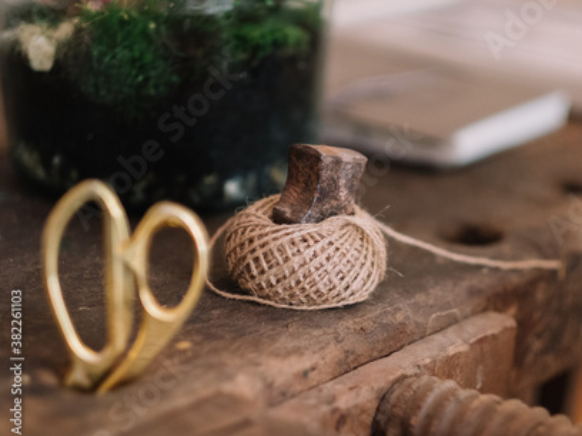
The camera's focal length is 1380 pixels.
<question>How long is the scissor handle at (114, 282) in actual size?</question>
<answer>approximately 0.079m</answer>
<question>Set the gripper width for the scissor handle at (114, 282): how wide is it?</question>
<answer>approximately 0.032m</answer>
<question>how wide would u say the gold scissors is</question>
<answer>approximately 0.074m</answer>
